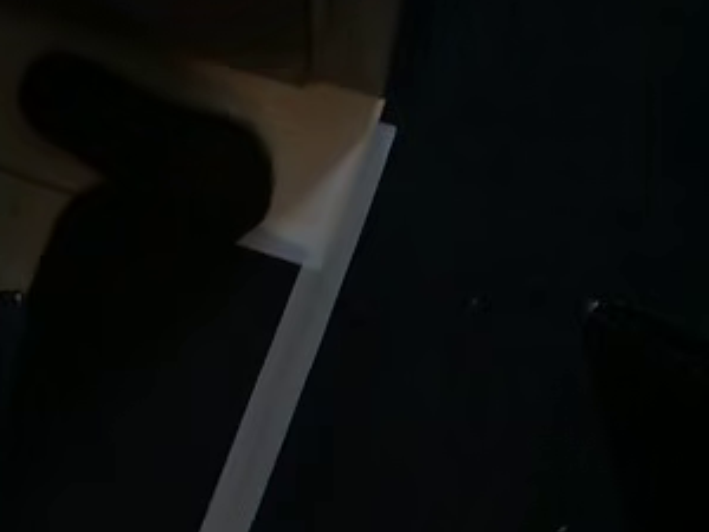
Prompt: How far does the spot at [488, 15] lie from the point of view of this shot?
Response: Maybe 451 mm.

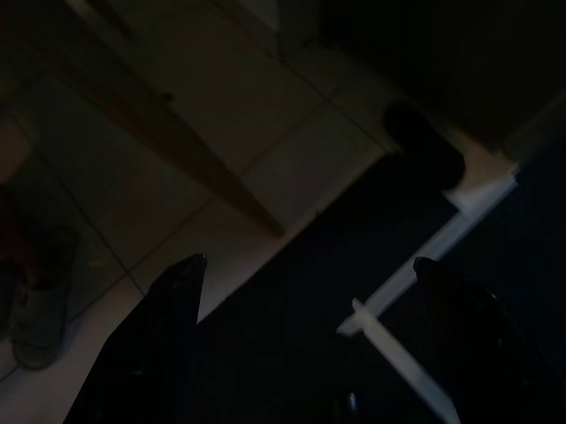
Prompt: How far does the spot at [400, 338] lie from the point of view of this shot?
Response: Maybe 389 mm.

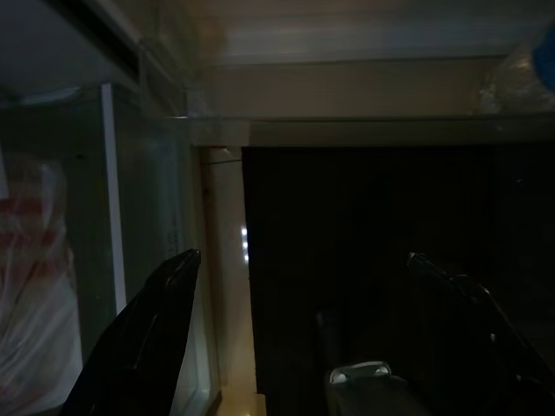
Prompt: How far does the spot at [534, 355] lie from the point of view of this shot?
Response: Maybe 69 mm.

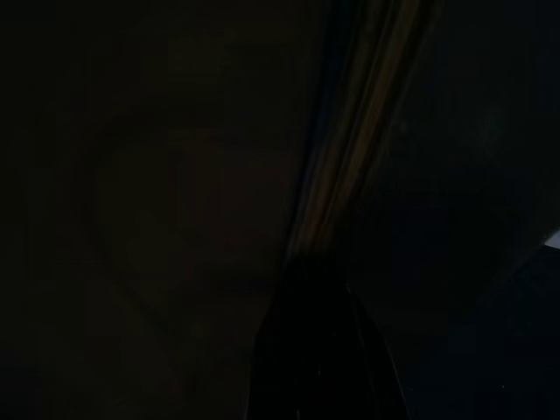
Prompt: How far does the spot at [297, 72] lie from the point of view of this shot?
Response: Maybe 72 mm.

